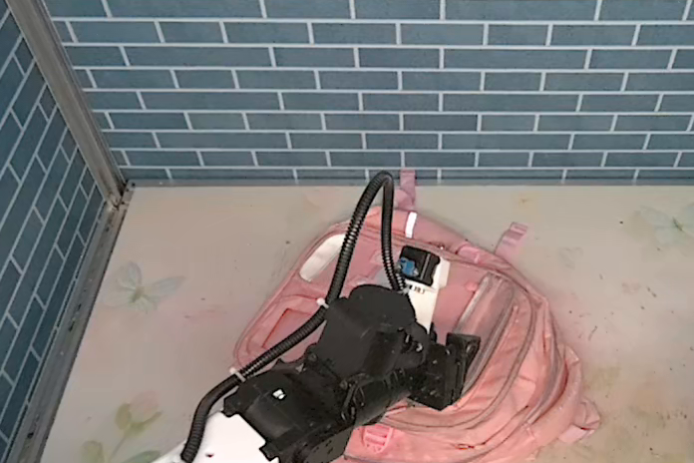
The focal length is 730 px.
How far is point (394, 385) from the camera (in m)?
0.647
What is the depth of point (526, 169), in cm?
126.0
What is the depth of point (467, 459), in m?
0.865
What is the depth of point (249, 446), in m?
0.527
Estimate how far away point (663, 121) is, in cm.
117.2
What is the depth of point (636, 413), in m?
0.978
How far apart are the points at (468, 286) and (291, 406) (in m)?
0.450
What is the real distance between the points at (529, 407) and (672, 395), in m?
0.230
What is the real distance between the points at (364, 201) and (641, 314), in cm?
63.2
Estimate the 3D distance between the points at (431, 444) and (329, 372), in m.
0.327
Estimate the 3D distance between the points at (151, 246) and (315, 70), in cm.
37.9
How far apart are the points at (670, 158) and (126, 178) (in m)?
0.930
